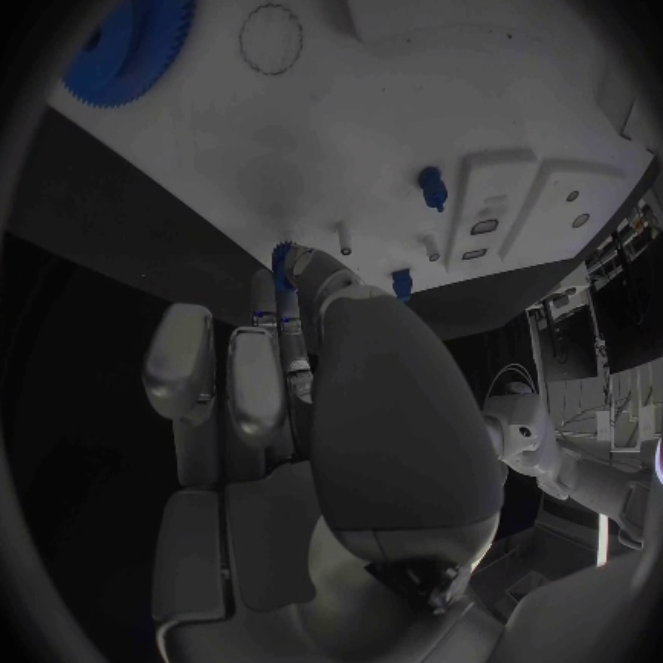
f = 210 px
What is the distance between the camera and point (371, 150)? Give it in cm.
It's roughly 9.1 cm from the lens.
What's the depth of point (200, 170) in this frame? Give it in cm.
I'd estimate 8.4 cm.
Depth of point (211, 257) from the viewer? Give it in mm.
It's 154 mm away.
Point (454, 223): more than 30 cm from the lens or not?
no
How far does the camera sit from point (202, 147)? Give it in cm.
Around 7.4 cm.
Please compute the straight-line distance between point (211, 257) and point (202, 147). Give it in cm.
The distance is about 9.3 cm.
